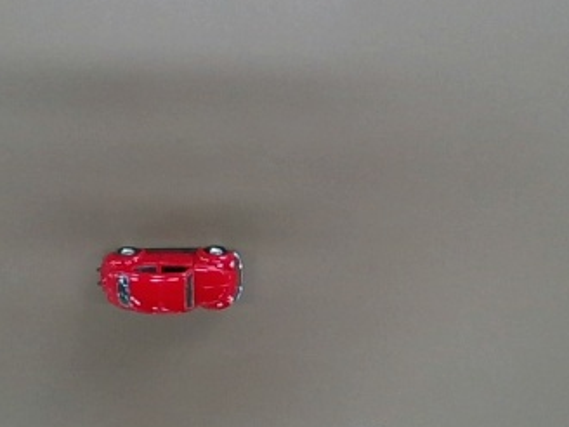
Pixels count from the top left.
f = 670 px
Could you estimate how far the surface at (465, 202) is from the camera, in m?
0.52 metres.
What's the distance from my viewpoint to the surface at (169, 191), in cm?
48 centimetres.
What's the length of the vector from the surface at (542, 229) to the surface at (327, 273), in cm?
16 centimetres.
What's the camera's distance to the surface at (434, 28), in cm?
46 centimetres.
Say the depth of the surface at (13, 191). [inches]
18 inches.
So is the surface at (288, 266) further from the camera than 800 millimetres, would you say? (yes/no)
No.
